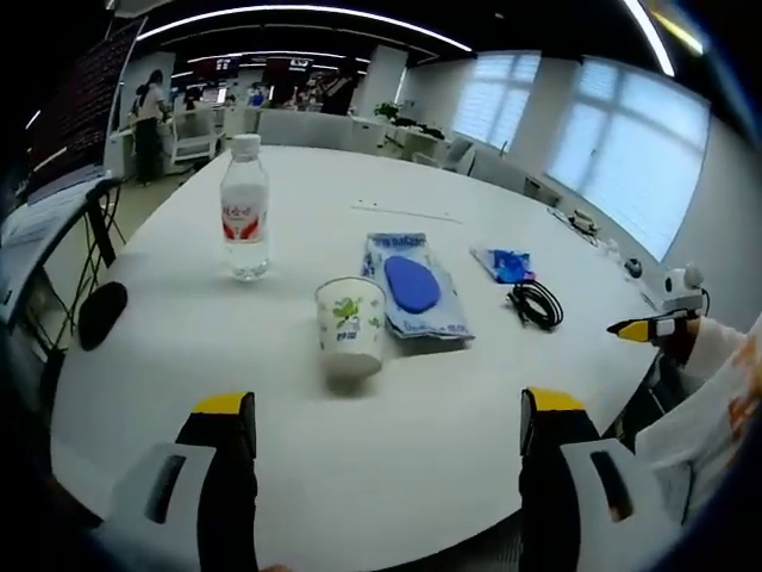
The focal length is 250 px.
estimated width of the white paper cup	5.8 centimeters.
approx. length of the white paper cup	9.3 centimeters.
nearest to cam (the white paper cup|the small blue packet at pixel <432, 312>)	The white paper cup.
